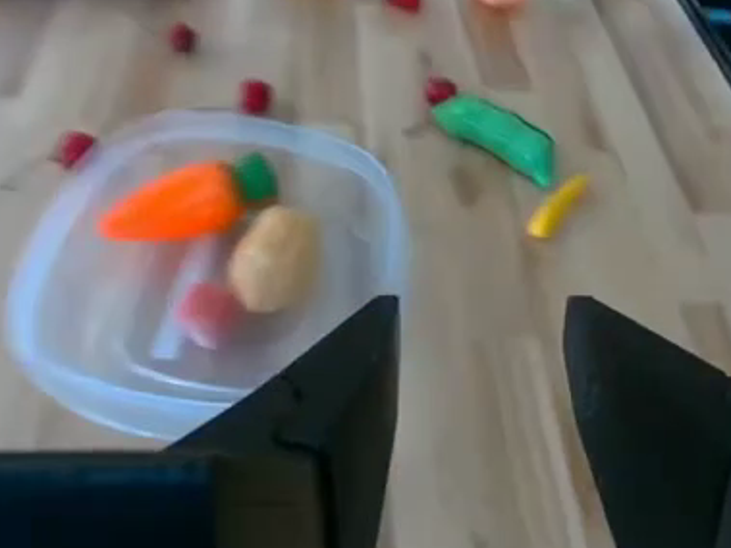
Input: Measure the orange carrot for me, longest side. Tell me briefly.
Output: That's around 8.5 centimetres.
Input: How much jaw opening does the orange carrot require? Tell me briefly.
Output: Somewhere near 3.8 centimetres.
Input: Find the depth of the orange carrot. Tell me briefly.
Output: It's 31.1 centimetres away.
